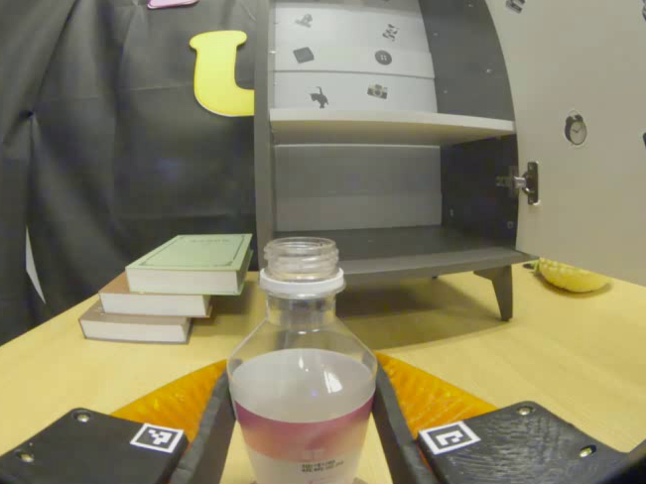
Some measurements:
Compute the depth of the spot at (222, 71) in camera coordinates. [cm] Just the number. 67.7
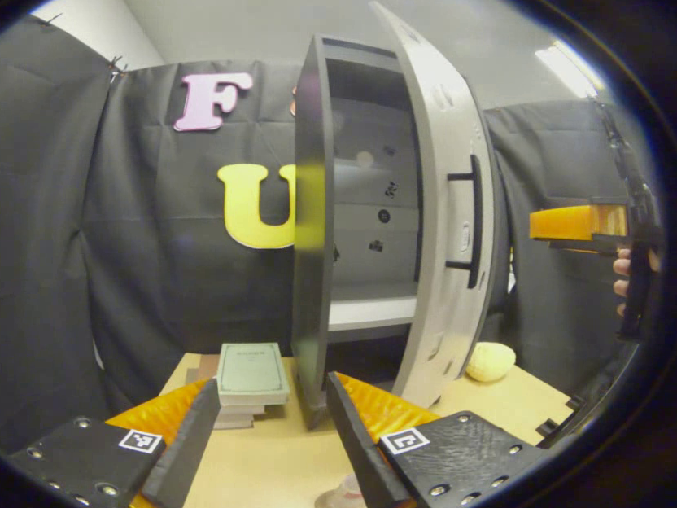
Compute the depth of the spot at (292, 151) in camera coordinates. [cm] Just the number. 80.3
